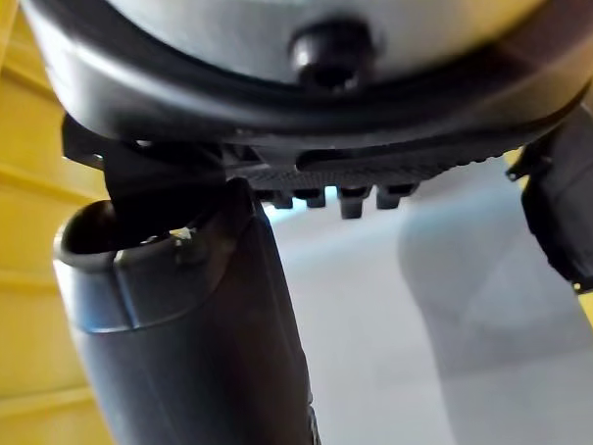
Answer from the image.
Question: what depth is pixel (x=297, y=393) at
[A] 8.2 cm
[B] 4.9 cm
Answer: A

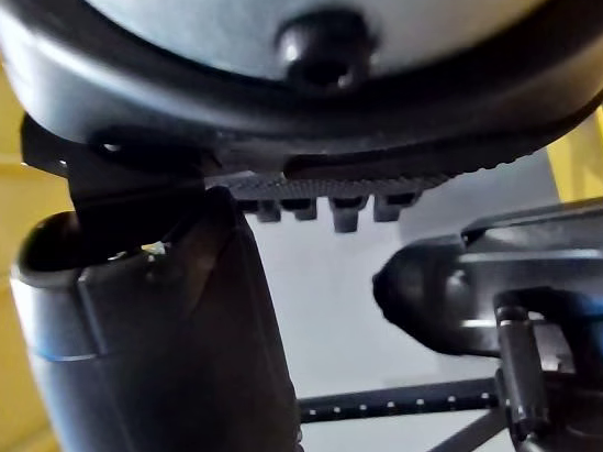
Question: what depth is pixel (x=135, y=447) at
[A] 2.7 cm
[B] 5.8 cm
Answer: B

